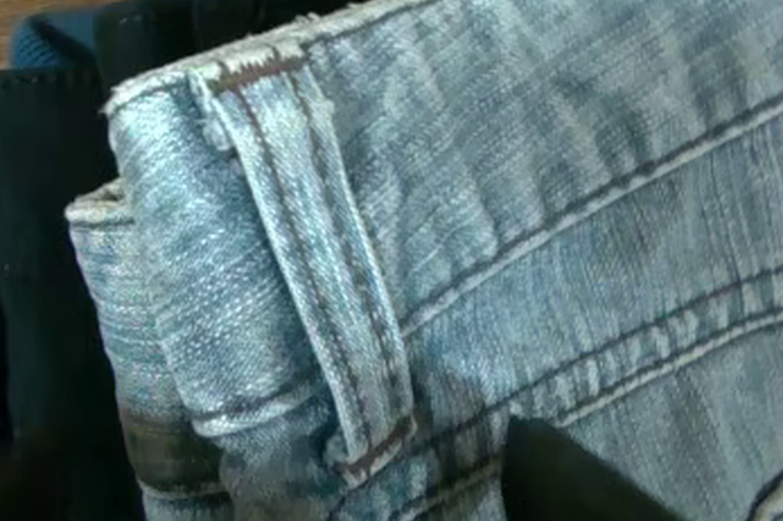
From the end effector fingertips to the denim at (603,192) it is 5.6 cm.
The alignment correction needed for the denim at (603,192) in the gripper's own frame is 4.4 cm right and 2.6 cm up.
